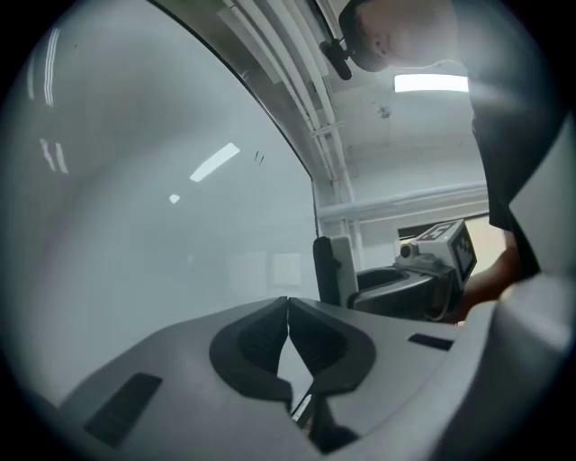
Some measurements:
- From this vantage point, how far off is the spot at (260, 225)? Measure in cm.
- approximately 25.1 cm
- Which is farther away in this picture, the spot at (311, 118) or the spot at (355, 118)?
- the spot at (355, 118)
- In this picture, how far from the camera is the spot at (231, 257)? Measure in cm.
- approximately 18.2 cm
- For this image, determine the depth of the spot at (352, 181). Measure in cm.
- approximately 218.6 cm
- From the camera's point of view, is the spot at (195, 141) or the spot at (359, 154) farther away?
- the spot at (359, 154)
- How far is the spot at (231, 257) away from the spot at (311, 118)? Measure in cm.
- approximately 161.3 cm
